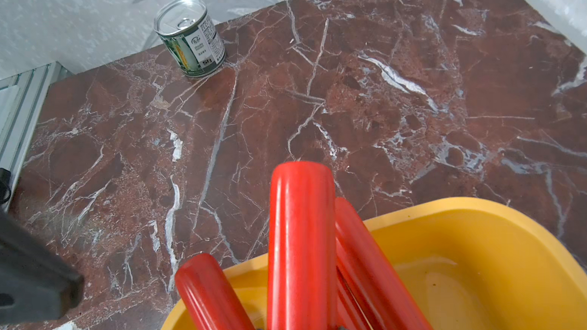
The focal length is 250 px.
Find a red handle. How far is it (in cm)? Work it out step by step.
Pixel: (301, 247)
Endpoints: (268, 290), (335, 290)
Size in the image = 335 - 268 = 67 px
Physical size ≈ 2.3 cm
Distance = focal length × physical size / size in the image = 250 × 2.3 / 67 = 8.6 cm
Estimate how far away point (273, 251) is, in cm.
9.1
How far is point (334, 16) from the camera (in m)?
0.372
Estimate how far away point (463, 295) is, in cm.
19.4
